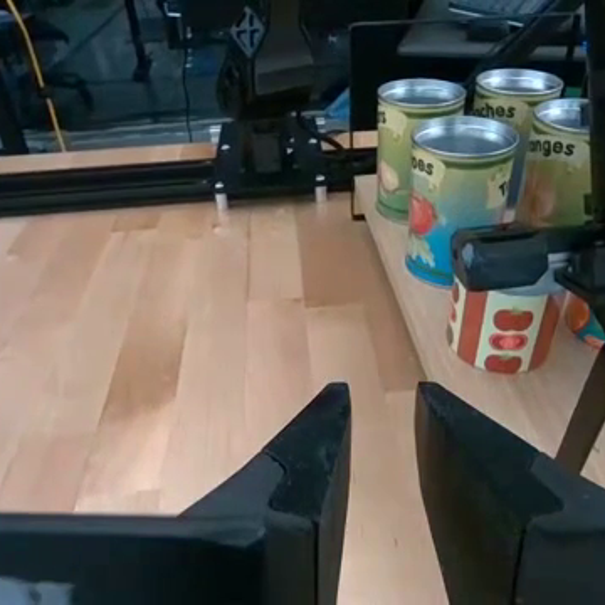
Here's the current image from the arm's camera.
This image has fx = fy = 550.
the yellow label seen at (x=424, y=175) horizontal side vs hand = Right.
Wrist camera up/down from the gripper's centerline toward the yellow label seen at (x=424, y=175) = Up.
